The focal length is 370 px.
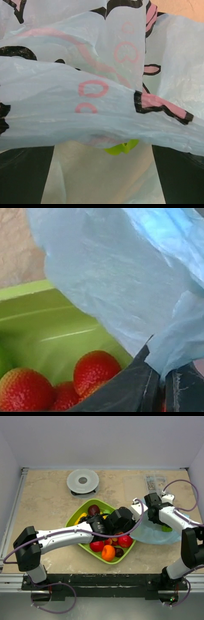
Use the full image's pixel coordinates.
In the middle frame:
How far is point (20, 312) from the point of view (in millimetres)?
310

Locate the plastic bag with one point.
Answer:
(117, 246)

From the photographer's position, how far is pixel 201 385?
90 millimetres

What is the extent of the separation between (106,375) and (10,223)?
0.183 meters

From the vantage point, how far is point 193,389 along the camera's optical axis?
89mm

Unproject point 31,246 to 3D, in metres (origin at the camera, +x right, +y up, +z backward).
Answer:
(-0.064, 0.061, -0.368)

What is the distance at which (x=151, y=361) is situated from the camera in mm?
110

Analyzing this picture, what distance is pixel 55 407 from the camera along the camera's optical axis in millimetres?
298

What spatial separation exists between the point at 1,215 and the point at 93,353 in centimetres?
17.3

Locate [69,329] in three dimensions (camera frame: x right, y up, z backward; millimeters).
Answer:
(-26, -16, -340)

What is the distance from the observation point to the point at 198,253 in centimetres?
10.3

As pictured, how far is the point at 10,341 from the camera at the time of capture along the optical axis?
346 millimetres

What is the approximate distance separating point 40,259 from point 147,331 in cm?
21.0

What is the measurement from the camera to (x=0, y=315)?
30.7 cm
